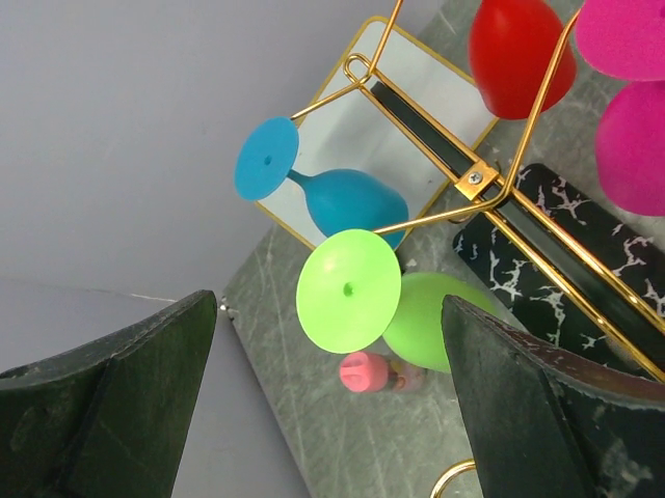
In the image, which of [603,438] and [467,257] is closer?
[603,438]

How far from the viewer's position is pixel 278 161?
326mm

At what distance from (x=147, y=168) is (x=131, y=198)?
5.3 cm

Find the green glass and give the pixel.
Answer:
(426, 321)

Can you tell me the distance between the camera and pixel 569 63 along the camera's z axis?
1.174ft

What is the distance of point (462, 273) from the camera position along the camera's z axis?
1.655 ft

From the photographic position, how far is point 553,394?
0.251ft

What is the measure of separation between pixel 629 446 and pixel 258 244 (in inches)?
29.16

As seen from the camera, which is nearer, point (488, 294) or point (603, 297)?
point (603, 297)

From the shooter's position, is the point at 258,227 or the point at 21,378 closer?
the point at 21,378

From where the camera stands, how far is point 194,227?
2.223 ft

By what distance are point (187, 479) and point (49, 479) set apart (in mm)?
519

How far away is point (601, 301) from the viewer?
0.172 metres

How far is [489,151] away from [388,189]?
0.632 feet

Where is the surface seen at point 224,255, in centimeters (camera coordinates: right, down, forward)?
(-19.7, 0.8, 75.2)

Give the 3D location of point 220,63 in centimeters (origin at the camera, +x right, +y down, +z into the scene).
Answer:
(-14.5, -24.6, 52.9)

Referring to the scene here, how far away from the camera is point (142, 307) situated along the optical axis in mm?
689

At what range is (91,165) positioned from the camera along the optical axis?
20.84 inches
